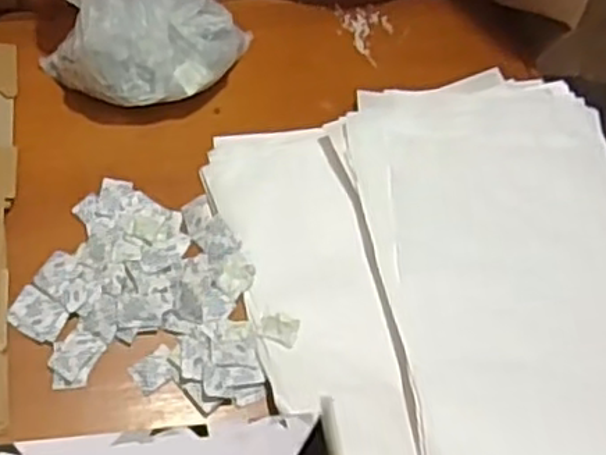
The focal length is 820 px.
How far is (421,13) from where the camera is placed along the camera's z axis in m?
0.981

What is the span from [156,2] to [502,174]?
15.19 inches

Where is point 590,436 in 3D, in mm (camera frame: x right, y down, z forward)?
(223, 165, 761)

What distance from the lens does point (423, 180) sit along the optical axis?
84.3 centimetres

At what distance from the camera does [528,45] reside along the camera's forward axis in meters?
0.984

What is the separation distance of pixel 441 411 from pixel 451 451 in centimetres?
3.2

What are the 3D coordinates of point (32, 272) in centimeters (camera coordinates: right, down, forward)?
(-25.2, 4.2, 73.6)

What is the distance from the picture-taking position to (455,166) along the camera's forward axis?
0.864 metres

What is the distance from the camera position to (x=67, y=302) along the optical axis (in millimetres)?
726

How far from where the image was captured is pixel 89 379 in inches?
27.98

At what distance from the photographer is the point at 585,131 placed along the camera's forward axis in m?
0.912

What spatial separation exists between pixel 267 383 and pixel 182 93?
293mm

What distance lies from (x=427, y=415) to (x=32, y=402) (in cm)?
33.0

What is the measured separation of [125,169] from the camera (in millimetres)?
812

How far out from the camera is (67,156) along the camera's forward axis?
2.619 feet

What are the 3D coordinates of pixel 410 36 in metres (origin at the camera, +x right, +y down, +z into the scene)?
(0.116, -0.219, 0.961)

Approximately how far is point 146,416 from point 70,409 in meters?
0.066

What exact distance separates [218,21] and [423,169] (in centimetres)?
25.1
